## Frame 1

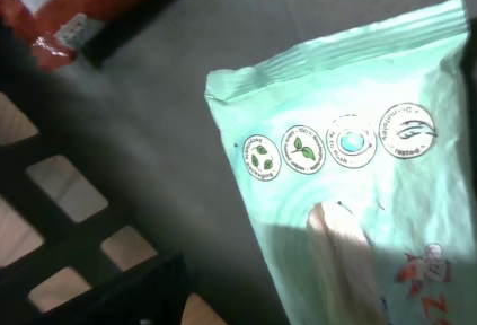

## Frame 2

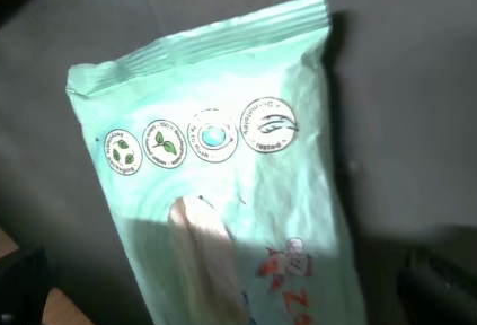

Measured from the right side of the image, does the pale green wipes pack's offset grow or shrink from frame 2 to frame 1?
shrink
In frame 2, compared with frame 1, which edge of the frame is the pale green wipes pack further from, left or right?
right
